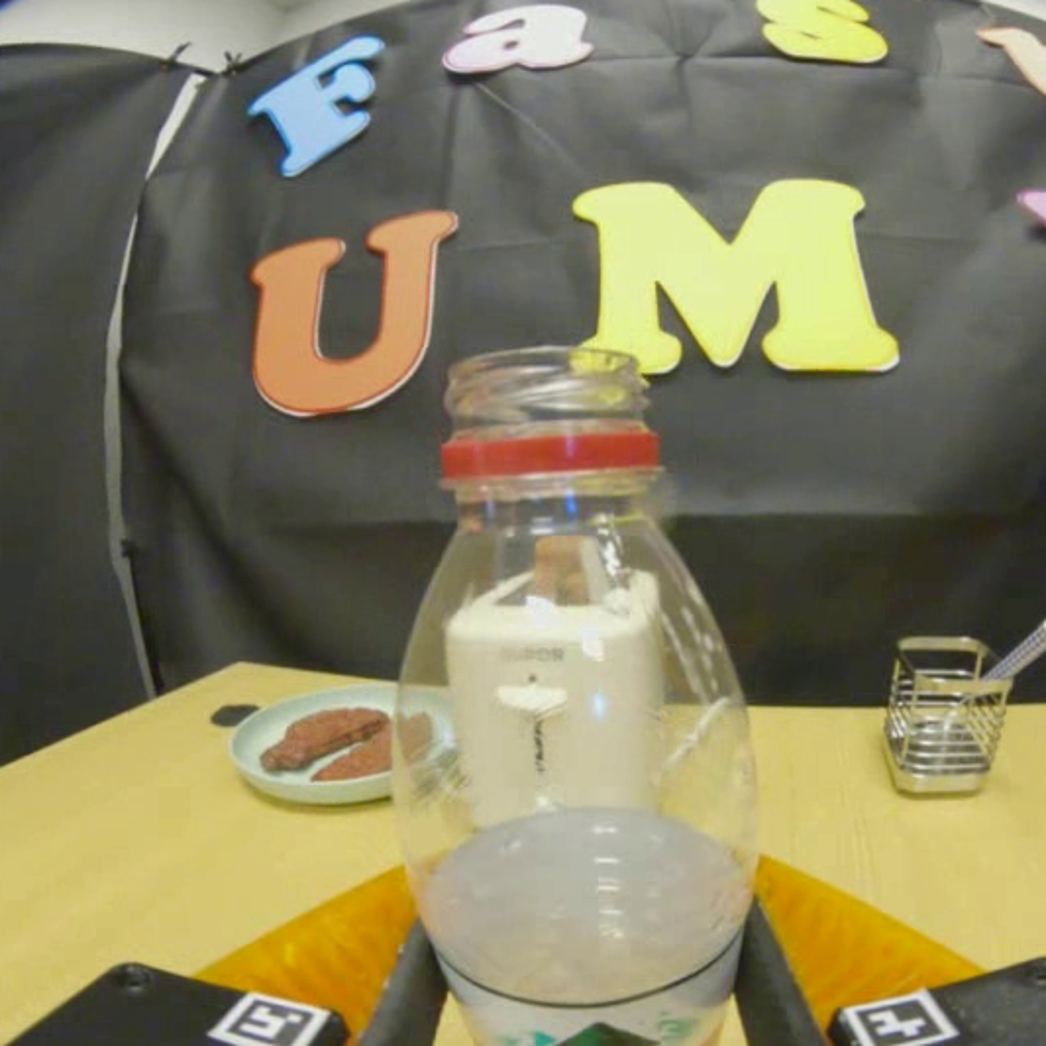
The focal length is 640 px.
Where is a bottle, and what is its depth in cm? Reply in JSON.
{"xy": [572, 756], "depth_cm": 8.8}
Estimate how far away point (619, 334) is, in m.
0.639
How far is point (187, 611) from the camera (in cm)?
90.5
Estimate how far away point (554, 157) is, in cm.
61.5
